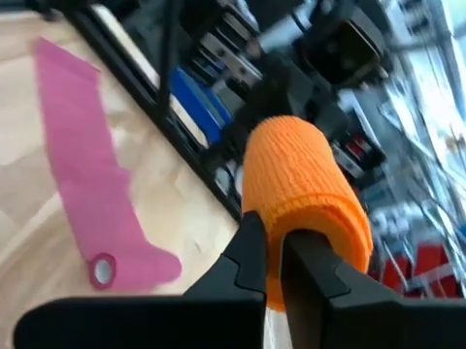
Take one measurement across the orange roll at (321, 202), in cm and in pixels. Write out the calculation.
True size ≈ 2.9 cm
Opposite edges: (262, 218), (354, 194)
Size in the image = √((354 - 262)² + (218 - 194)²) = 95 px
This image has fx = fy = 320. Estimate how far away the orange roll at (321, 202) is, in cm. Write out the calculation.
Distance from the camera = focal length × true size / size in the image = 320 × 2.9 / 95 = 9.8 cm
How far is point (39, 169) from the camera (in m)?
0.308
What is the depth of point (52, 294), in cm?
26.1
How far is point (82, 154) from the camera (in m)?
0.368
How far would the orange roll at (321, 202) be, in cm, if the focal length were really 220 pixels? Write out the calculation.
Distance from the camera = focal length × true size / size in the image = 220 × 2.9 / 95 = 6.7 cm
